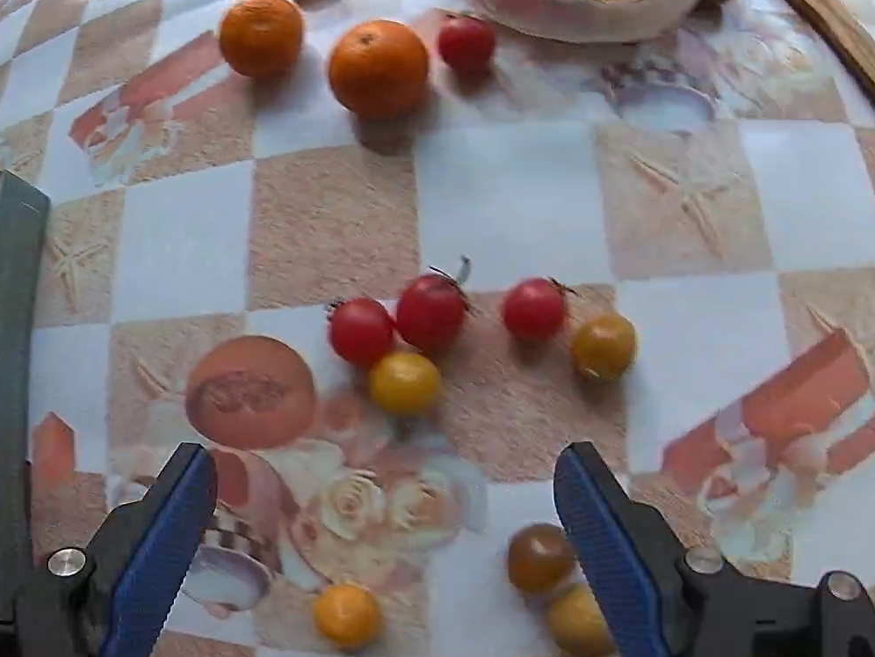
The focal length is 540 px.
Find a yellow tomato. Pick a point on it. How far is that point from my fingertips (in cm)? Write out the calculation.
Where the fingertips would meet: at (388, 460), depth ≈ 12.9 cm
Yellow tomato: at (404, 383), depth ≈ 16.4 cm
Forward = object depth − fingertip depth = 16.4 − 12.9 = 3.5 cm
Right of the fingertips ≈ 0.5 cm
Down from the fingertips ≈ -1.5 cm
Straight-line distance = √(forward² + right² + down²) = √(3.5² + 0.5² + (-1.5)²) = 3.8 cm
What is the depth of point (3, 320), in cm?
20.1
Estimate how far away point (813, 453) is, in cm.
14.3
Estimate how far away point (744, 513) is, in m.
0.14
